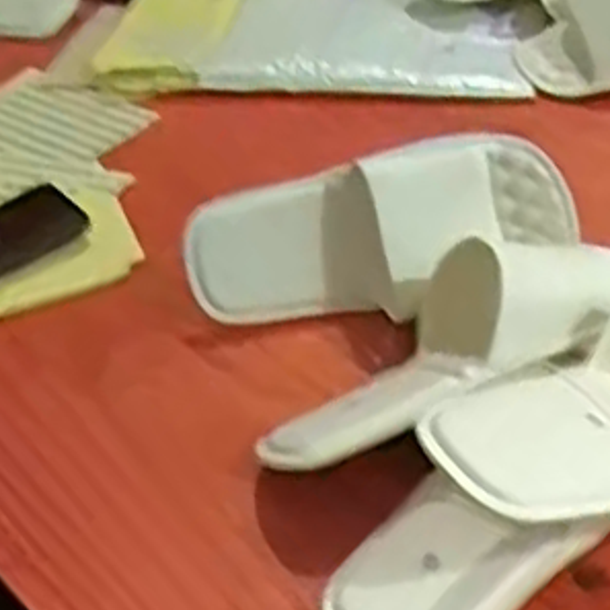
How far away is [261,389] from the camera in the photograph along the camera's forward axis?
30.65 inches

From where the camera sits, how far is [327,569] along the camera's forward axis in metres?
0.620

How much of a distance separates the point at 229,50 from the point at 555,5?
0.273m

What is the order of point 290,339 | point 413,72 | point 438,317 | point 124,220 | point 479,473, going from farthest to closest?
1. point 413,72
2. point 124,220
3. point 290,339
4. point 438,317
5. point 479,473

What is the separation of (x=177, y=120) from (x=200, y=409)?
300 mm

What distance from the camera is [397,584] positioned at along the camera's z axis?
599 mm

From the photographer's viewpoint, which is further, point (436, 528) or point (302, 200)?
point (302, 200)

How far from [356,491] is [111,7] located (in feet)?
2.280

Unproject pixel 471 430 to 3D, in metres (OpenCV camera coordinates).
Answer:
(0.076, 0.057, 0.569)

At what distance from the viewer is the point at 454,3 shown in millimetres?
1070

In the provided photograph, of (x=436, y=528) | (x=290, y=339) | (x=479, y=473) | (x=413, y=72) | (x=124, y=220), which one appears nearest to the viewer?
(x=479, y=473)

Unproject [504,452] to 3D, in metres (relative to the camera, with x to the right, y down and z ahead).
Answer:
(0.089, 0.066, 0.560)

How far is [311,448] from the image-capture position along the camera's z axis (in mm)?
652

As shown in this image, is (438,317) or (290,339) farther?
(290,339)

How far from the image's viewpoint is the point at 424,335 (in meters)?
0.723

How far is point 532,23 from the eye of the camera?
104.2cm

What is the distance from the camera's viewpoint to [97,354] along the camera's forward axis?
30.90 inches

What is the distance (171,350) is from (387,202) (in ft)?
0.552

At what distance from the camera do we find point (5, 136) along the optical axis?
97.1cm

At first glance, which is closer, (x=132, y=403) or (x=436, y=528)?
(x=436, y=528)

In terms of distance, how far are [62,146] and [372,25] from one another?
0.936 ft

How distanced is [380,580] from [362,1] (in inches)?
25.27

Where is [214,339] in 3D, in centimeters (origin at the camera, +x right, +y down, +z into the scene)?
(-5.6, 2.2, 79.0)
